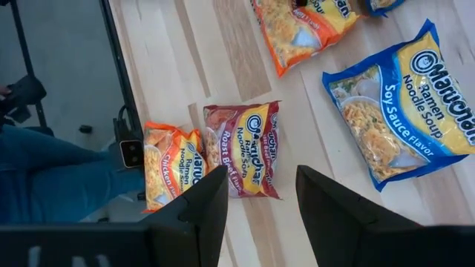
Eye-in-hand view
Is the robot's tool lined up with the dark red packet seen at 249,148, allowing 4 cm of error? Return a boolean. False
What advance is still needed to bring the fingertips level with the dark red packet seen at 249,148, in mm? 176 mm.
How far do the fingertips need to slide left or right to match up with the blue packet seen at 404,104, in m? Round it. 0.16 m to the right.
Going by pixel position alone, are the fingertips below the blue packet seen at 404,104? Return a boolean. True.
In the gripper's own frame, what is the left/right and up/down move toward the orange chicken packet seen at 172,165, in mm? 110 mm to the left; 106 mm down.
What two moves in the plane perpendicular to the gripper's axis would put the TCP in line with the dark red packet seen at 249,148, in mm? 1 mm to the left; 64 mm down.
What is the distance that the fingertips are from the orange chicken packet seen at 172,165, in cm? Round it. 26 cm.
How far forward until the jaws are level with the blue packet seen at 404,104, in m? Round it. 0.14 m.
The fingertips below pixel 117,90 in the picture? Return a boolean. True.
